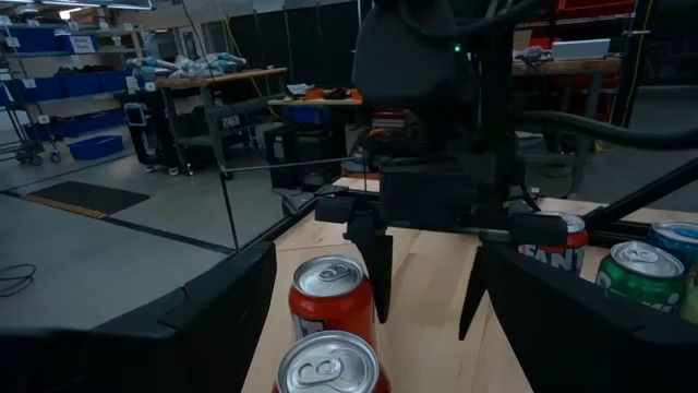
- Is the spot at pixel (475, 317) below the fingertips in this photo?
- Yes.
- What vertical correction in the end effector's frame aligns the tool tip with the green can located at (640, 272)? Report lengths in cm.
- Go 11.1 cm down.
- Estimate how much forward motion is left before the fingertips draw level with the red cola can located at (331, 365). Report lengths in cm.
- 5.1 cm from the fingertips.
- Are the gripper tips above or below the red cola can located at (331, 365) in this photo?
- In the photo, the gripper tips are above the red cola can located at (331, 365).
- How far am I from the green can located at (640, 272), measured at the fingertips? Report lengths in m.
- Distance is 0.322 m.
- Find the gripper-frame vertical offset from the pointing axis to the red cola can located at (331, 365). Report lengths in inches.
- You'd move 3.7 in down.
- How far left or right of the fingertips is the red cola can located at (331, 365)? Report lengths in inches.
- Looks like 0.8 in left.
